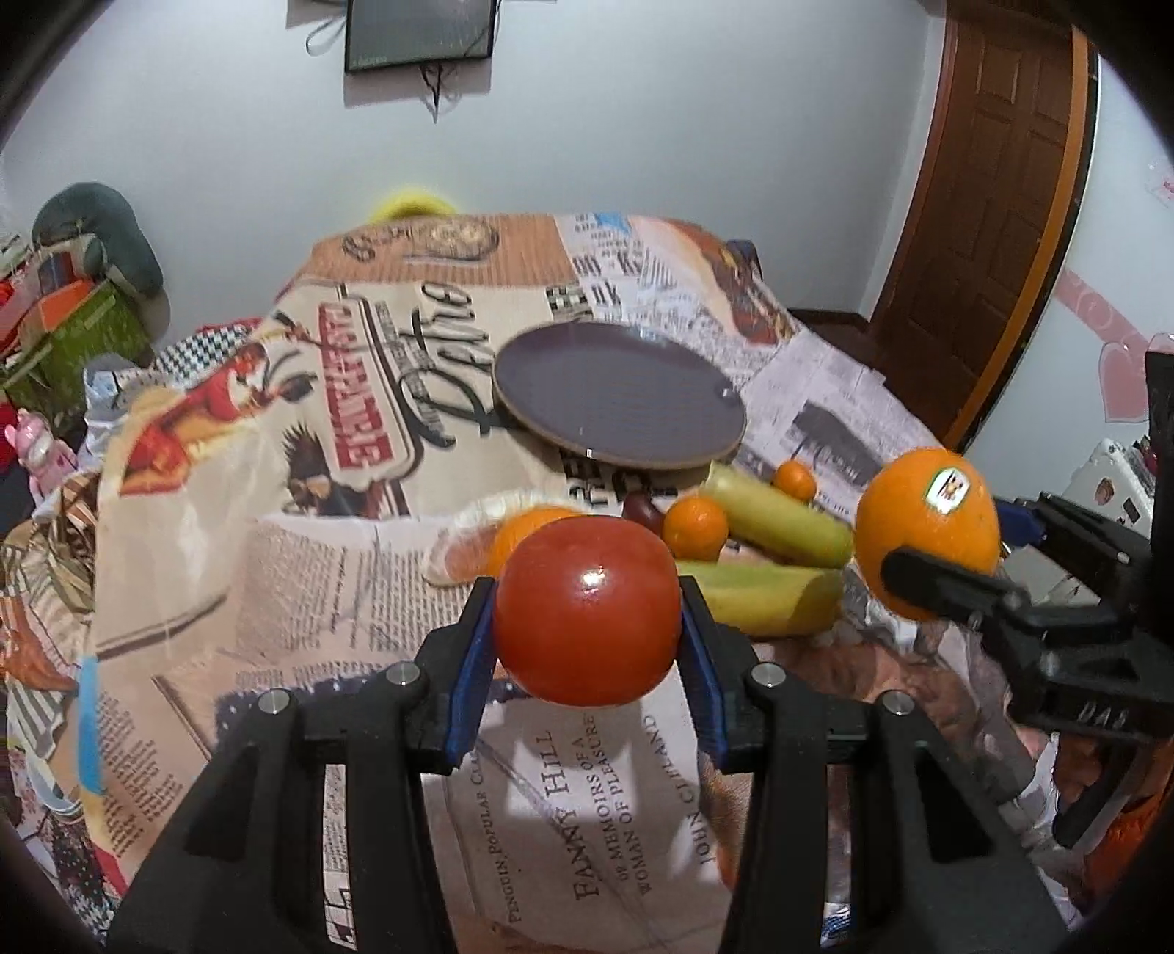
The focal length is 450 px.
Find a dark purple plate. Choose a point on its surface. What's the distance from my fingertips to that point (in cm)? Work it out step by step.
Where the fingertips would meet: at (588, 590), depth ≈ 13.1 cm
Dark purple plate: at (621, 395), depth ≈ 34.7 cm
Ahead = object depth - fingertip depth = 34.7 - 13.1 = 21.6 cm
Right of the fingertips ≈ 2.6 cm
Down from the fingertips ≈ -9.5 cm
Total distance = sqrt(ahead^2 + right^2 + down^2) = sqrt(21.6^2 + 2.6^2 + (-9.5)^2) = 23.7 cm
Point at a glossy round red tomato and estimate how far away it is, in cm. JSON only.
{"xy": [588, 594], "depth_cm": 9.3}
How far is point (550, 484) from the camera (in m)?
0.28
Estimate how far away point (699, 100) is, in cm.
106.3
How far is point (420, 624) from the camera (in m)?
0.20
